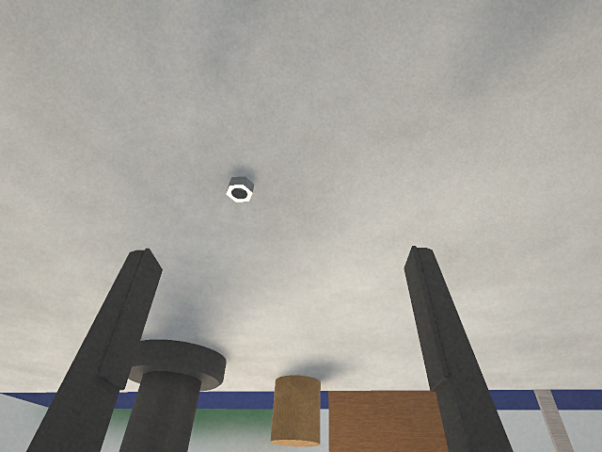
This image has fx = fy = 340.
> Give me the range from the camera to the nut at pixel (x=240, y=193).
approx. 143 millimeters
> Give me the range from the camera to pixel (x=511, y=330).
approx. 245 millimeters
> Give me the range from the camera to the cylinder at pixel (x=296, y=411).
approx. 331 millimeters
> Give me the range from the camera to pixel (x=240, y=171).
approx. 136 millimeters
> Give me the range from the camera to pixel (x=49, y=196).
approx. 152 millimeters
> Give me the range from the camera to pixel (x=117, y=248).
approx. 182 millimeters
